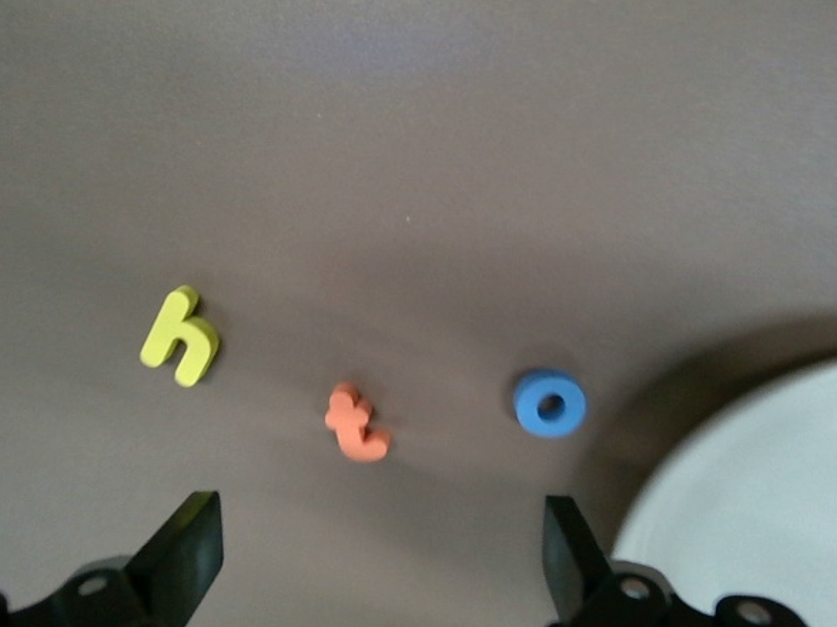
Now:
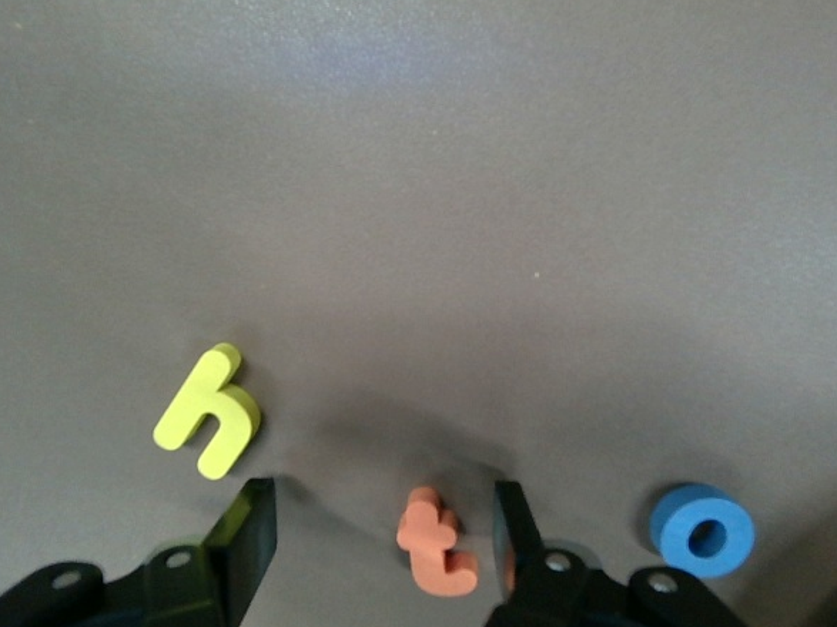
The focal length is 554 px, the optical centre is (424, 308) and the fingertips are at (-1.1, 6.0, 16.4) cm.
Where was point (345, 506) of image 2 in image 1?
[287, 400]
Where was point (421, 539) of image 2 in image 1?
[342, 420]
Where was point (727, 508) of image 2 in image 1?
[566, 385]
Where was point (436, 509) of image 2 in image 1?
[352, 398]
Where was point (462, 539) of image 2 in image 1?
[374, 418]
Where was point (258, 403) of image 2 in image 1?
[216, 329]
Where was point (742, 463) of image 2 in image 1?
[577, 351]
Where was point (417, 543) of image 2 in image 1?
[340, 423]
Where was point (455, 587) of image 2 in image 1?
[371, 454]
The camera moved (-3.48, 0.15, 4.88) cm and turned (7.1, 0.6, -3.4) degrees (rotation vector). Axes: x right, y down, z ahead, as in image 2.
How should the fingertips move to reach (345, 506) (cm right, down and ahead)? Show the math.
Match in image 1: (287, 400)
Lens distortion: small
Corrected for the turn = (287, 400) rotated by (-7.1, -0.6, 3.4) degrees = (269, 464)
Parallax in x = 269 - 345 = -76 px
Pixels from centre = 269 - 424 = -155 px
Depth = (focal length × move right - pixels from centre × move ahead) / parallax = (554 × (-3.48) - (-155) × 4.88) / (-76) = (-1927.92 - (-756.4)) / (-76) = -1171.52 / (-76) = 15.4 cm
Right of the camera = (x - centre x) × depth / focal length = (345 - 424) × 15.4 / 554 = -2.2 cm
Down from the camera = (y - centre y) × depth / focal length = (506 - 308) × 15.4 / 554 = 5.5 cm
Offset = (right, down, depth) - fingertips = (-2.2, 5.5, 15.4) - (-1.1, 6.0, 16.4) = (-1.1, -0.5, -1.0) cm
Is that point where the fingertips would close? yes
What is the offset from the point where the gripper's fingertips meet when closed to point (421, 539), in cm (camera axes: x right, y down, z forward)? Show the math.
Match in image 1: (342, 420)
Lens distortion: small
Corrected for the turn = (342, 420) rotated by (-7.1, -0.6, 3.4) degrees = (324, 488)
Parallax in x = 324 - 421 = -97 px
Pixels from centre = 324 - 424 = -100 px
Depth = (focal length × move right - pixels from centre × move ahead) / parallax = (554 × (-3.48) - (-100) × 4.88) / (-97) = (-1927.92 - (-488)) / (-97) = -1439.92 / (-97) = 14.8 cm
Right of the camera = (x - centre x) × depth / focal length = (421 - 424) × 14.8 / 554 = -0.1 cm
Down from the camera = (y - centre y) × depth / focal length = (539 - 308) × 14.8 / 554 = 6.2 cm
Offset = (right, down, depth) - fingertips = (-0.1, 6.2, 14.8) - (-1.1, 6.0, 16.4) = (1.0, 0.2, -1.6) cm
Is that point where the fingertips would close? yes
